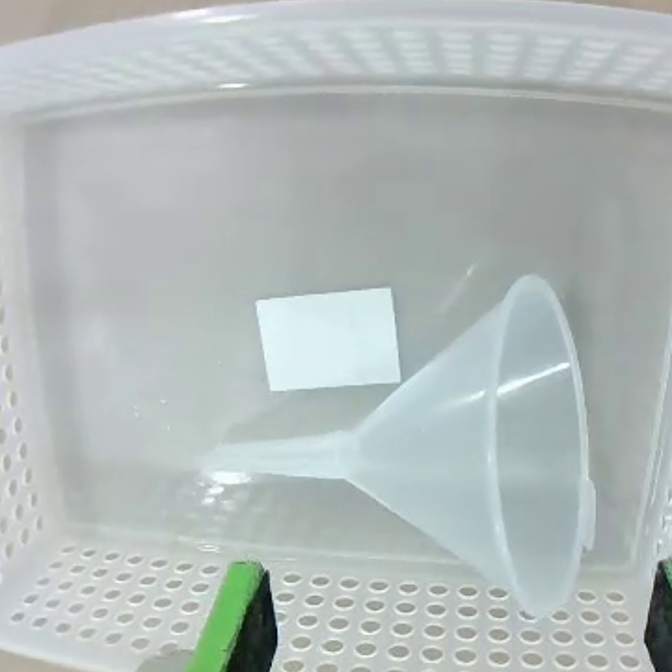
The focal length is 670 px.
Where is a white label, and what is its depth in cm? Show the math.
Pixel: (330, 339)
Edge pixels: (263, 347), (394, 335)
Apparent size = sqrt((394 - 263)^2 + (347 - 335)^2) = 132 px
Real size: about 5.0 cm
Depth = focal length * real size / apparent size = 670 * 5.0 / 132 = 25.4 cm
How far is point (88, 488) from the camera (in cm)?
27.5
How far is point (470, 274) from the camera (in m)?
0.24
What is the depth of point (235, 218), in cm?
23.2
